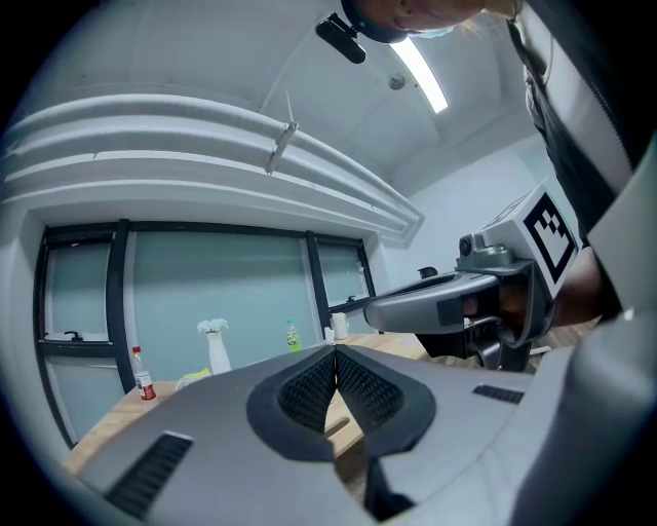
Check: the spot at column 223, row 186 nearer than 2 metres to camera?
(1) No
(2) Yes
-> 2
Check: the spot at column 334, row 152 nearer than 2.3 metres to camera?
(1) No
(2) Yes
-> 2
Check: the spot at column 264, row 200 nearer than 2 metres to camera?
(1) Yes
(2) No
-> 1
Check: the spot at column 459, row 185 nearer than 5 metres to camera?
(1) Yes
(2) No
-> 1
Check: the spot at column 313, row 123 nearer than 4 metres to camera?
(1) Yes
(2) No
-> 1
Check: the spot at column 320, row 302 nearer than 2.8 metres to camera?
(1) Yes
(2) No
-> 1
